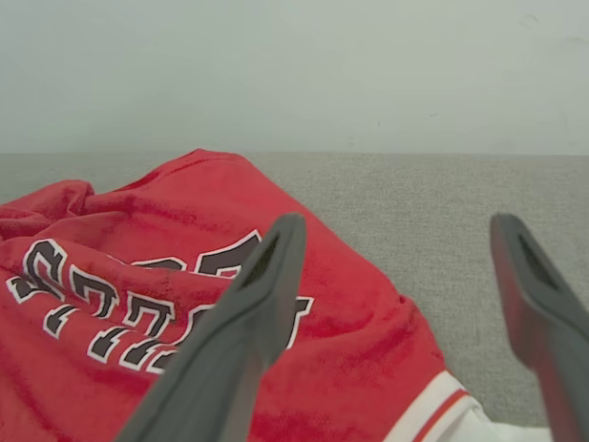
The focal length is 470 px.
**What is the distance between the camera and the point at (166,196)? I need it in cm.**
36.3 cm

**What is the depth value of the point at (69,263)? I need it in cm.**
27.7 cm

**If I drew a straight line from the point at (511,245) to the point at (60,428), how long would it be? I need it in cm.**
21.5 cm

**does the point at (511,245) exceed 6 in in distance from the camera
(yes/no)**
No

